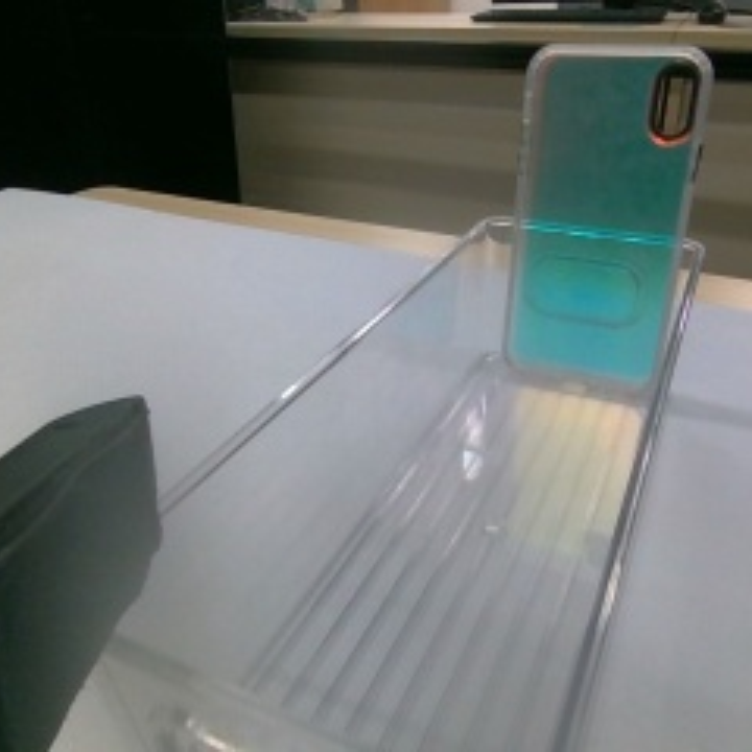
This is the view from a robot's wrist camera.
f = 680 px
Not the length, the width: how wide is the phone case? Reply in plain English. Something like 7.1 cm.
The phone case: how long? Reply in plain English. 14.7 cm end to end.
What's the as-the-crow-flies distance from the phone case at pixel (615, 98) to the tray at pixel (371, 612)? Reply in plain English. 21.9 cm
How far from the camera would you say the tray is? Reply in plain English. About 21.8 cm.
